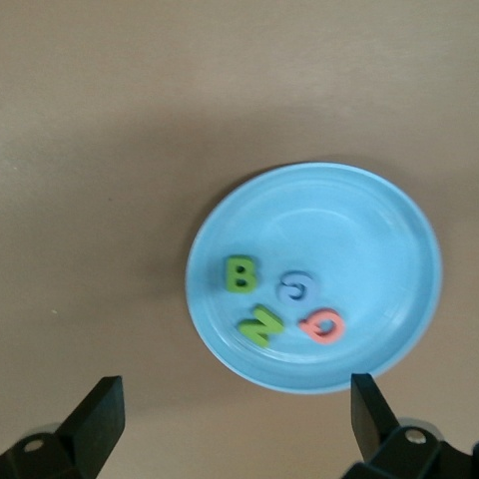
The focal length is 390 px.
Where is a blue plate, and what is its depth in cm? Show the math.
Position in the image: (330, 225)
Endpoints: (186, 277), (440, 277)
Apparent size = 440 - 186 = 254 px
True size ≈ 20.0 cm
Depth = focal length * true size / apparent size = 390 * 20.0 / 254 = 30.7 cm
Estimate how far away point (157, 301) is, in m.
0.33
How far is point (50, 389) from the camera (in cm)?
35.9
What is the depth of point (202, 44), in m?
0.27
